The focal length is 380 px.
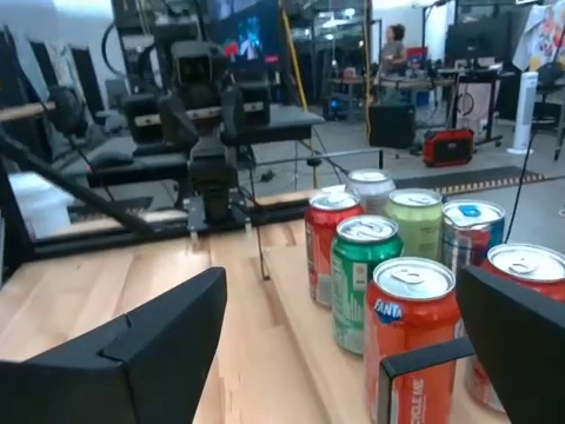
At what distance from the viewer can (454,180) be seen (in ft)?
11.498

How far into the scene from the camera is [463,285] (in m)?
0.100

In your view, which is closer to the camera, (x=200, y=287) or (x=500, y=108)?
(x=200, y=287)

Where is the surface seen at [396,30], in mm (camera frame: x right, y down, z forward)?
(1458, -2330, 4772)

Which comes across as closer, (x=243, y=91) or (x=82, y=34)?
(x=243, y=91)

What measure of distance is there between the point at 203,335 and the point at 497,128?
5.601 metres

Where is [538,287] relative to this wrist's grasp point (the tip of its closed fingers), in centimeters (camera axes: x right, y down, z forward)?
(15.0, 3.1, 12.9)

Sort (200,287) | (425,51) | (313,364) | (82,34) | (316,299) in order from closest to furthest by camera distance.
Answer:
(200,287)
(313,364)
(316,299)
(425,51)
(82,34)

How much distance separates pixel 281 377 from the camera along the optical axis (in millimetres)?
402

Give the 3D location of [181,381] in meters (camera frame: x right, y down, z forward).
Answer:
(-0.021, 0.035, 0.080)

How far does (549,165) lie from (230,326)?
166.50 inches

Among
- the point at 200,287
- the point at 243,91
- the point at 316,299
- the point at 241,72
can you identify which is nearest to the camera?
the point at 200,287

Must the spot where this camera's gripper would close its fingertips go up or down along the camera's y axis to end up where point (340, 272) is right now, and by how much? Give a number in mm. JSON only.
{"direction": "down", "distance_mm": 33}

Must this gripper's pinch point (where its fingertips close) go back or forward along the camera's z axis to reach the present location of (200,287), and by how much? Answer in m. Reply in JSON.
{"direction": "back", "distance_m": 0.017}

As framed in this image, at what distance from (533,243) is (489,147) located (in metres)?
2.664

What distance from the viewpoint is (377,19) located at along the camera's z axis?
4909 mm

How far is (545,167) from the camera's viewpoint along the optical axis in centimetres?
357.2

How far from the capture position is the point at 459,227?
0.307 meters

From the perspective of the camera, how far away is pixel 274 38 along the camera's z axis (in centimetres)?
111.4

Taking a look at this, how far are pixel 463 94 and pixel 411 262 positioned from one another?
15.979 feet

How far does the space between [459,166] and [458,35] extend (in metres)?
1.843

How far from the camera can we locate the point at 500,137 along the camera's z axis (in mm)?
4542

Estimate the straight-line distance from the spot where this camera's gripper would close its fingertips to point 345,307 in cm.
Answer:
24.0

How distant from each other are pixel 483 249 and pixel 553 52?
557.7cm

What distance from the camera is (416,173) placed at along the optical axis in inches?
149.68

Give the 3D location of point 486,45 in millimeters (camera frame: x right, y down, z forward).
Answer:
(2514, -2052, 4490)

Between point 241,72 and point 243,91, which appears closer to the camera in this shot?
point 243,91
